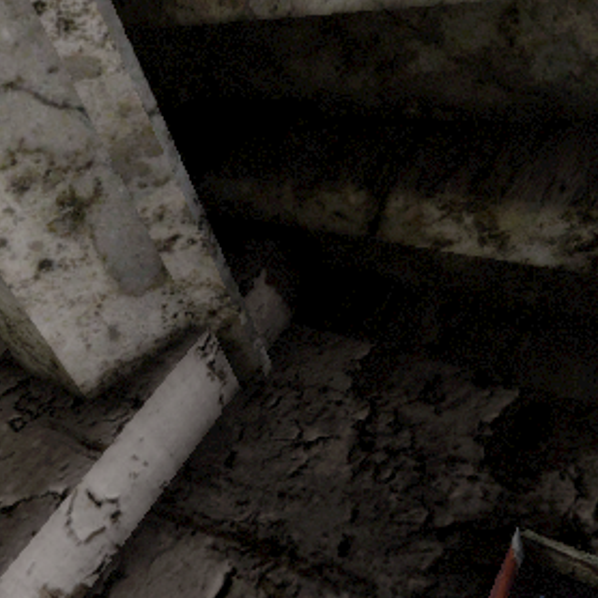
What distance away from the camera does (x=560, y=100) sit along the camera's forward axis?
1.28 m

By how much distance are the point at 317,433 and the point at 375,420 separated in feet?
0.45

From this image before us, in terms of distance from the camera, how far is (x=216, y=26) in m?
1.55

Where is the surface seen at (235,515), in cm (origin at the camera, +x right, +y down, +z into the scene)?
(-15, 48, 157)

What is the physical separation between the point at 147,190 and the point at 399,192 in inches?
20.4

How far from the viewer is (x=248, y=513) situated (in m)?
1.57

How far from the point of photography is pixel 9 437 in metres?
1.58

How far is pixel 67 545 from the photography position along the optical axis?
1444mm

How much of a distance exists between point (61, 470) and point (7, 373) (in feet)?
1.38

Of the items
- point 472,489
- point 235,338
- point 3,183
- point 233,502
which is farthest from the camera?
point 235,338

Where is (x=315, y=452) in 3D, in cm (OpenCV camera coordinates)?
(2, 35, 164)

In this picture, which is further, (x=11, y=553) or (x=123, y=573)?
(x=123, y=573)

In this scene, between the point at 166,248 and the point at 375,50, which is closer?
the point at 375,50

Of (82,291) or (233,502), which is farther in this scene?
(233,502)

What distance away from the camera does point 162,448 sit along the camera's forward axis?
163cm

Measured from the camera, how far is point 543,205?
1256 millimetres

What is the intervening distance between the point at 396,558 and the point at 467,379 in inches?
18.0

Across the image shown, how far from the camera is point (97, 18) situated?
1171mm

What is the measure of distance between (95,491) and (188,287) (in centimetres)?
49

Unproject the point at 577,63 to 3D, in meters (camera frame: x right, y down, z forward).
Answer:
(0.46, -0.40, 1.22)

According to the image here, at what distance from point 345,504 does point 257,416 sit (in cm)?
34

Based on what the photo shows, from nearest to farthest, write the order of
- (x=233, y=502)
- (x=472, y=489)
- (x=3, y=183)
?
(x=3, y=183) < (x=472, y=489) < (x=233, y=502)

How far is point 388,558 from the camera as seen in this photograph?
4.68 feet
